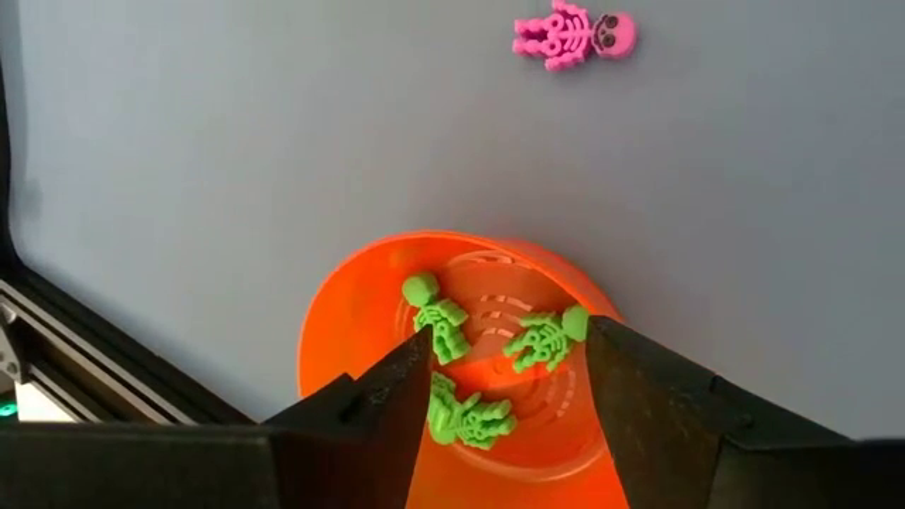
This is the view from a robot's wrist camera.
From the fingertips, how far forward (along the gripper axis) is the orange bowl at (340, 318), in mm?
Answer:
48 millimeters.
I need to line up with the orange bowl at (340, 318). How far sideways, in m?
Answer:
0.051 meters to the left.
